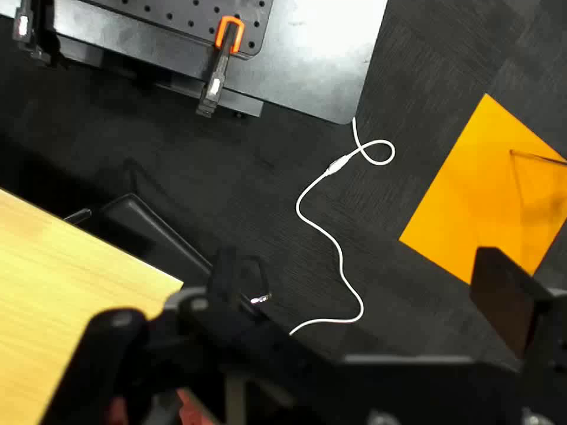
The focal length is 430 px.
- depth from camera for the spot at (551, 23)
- 175.5 centimeters.
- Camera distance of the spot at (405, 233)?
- 171.0 centimeters.
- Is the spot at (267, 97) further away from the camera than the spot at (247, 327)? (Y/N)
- Y.
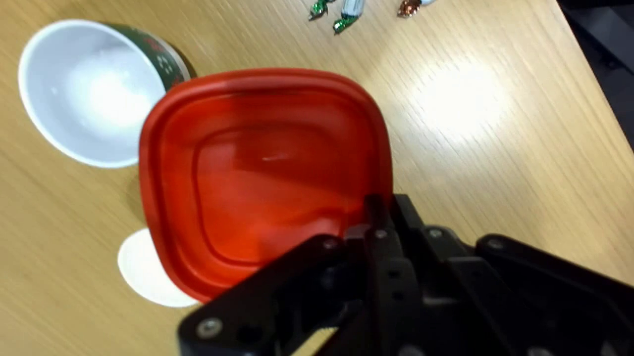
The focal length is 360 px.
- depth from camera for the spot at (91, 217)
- 45.0 centimeters.
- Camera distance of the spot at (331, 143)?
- 18.3 centimeters.
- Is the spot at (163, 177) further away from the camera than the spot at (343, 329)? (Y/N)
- Y.
